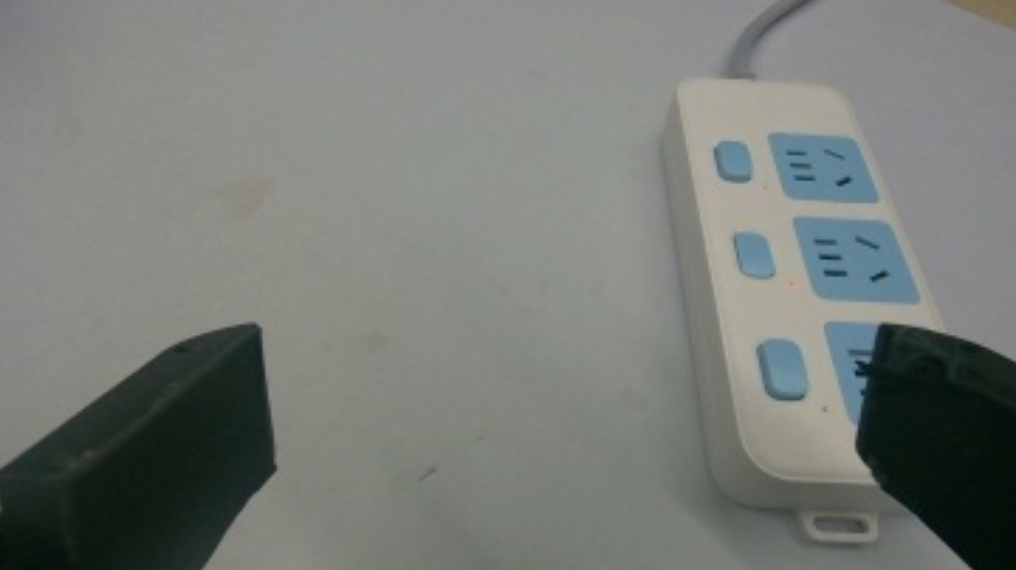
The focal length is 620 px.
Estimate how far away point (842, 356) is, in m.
0.178
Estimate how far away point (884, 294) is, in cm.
19.1
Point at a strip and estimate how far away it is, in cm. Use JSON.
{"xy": [794, 272], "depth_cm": 19.5}
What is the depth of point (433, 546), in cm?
17.2
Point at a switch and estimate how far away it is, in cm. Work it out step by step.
Pixel: (780, 368)
Edge pixels: (760, 369), (805, 369)
Size in the image = 805 - 760 = 45 px
Real size ≈ 1.3 cm
Distance from the camera = focal length · real size / size in the image = 620 · 1.3 / 45 = 17.9 cm
